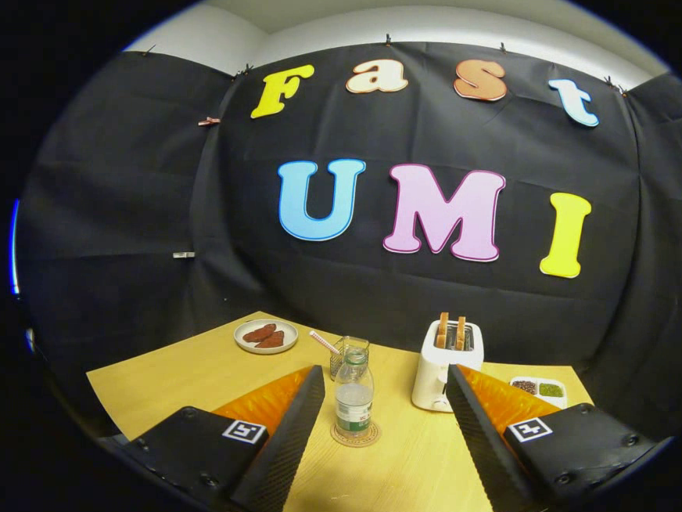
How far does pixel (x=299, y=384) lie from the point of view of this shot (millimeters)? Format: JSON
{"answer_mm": 117}
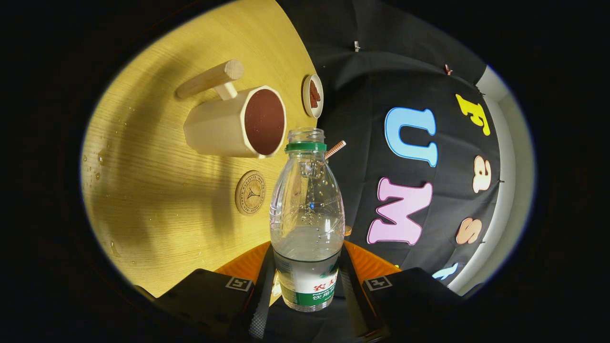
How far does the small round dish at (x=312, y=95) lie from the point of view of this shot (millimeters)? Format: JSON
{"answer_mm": 531}
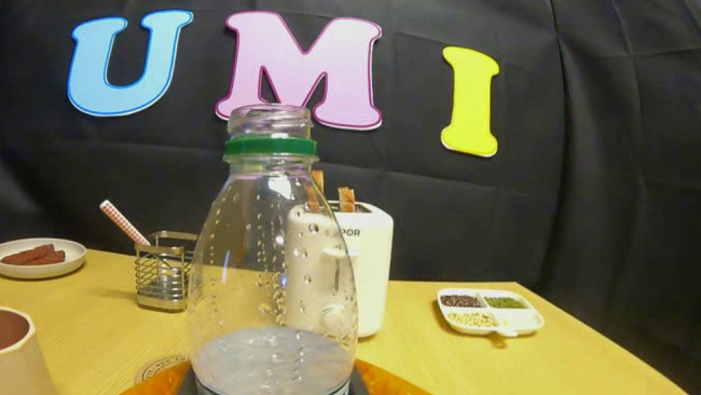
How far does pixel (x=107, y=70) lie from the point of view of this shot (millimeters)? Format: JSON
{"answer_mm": 620}
